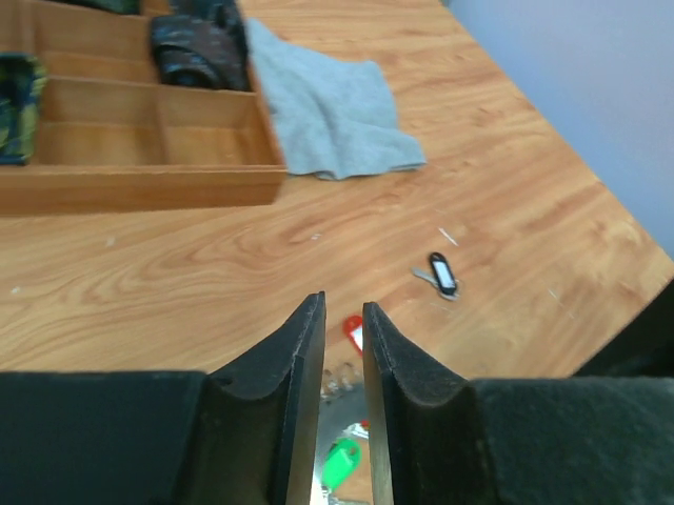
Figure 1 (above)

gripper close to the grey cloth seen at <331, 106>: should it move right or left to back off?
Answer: right
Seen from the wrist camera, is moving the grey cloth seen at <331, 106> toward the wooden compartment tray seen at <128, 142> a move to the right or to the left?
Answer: left
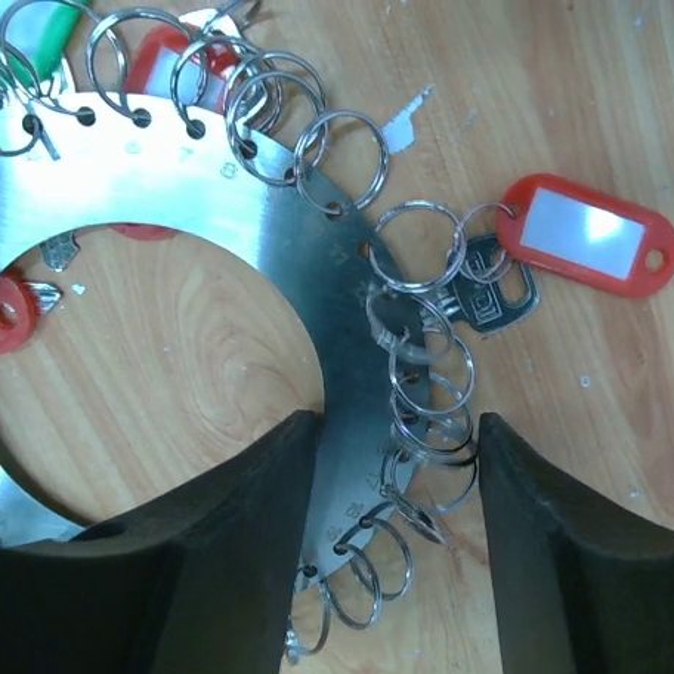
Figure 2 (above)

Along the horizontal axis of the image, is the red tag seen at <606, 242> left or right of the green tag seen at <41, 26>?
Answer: right
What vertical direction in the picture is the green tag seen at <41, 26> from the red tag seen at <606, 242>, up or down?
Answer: up
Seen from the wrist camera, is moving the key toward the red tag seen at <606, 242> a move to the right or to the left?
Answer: right
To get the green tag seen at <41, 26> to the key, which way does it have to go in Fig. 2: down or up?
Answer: down
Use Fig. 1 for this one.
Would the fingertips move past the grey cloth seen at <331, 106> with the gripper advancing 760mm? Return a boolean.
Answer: True
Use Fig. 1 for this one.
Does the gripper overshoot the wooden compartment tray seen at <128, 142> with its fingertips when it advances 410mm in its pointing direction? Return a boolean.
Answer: True
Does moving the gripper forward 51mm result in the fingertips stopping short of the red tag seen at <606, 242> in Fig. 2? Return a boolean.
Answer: False
